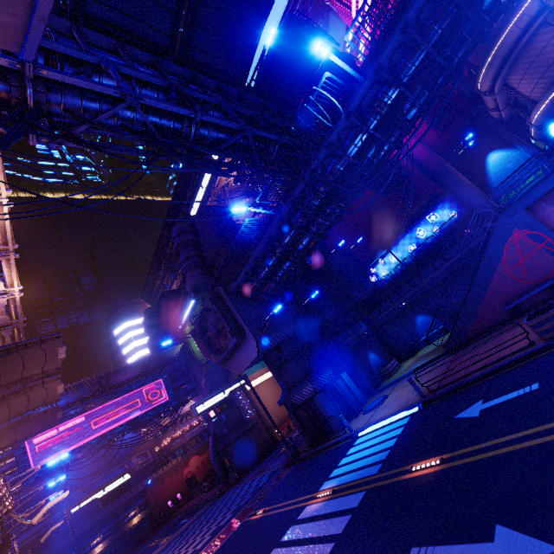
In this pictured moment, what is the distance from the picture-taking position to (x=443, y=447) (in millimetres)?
8836

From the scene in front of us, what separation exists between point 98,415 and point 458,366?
3267cm

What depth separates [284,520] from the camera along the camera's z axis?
12.2m

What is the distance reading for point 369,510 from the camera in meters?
8.48

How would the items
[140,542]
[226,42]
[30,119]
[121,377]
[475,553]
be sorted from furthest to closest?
[140,542], [121,377], [226,42], [30,119], [475,553]

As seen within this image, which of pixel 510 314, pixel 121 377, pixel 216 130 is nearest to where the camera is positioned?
pixel 216 130

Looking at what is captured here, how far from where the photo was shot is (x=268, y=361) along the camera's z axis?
23000mm

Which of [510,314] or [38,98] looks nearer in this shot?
[38,98]

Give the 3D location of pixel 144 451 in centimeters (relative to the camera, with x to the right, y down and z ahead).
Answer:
(-2259, 2985, 4741)

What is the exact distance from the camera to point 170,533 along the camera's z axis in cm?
2964

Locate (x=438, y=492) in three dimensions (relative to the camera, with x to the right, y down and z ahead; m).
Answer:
(4.13, 5.52, 7.09)

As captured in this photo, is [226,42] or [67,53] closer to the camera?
[67,53]

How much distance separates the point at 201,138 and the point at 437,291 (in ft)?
71.1

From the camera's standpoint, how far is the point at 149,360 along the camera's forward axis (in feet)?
103

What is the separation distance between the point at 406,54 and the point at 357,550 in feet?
57.3

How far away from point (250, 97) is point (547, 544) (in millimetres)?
20157

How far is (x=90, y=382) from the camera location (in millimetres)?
26984

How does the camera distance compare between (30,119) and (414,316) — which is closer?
(30,119)

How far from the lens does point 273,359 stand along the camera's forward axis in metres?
22.3

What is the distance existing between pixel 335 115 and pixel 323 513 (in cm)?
1665

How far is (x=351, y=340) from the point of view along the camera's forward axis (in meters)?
25.1

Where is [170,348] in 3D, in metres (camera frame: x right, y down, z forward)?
(-12.35, 8.31, 32.25)

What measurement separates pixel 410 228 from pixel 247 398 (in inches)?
1173
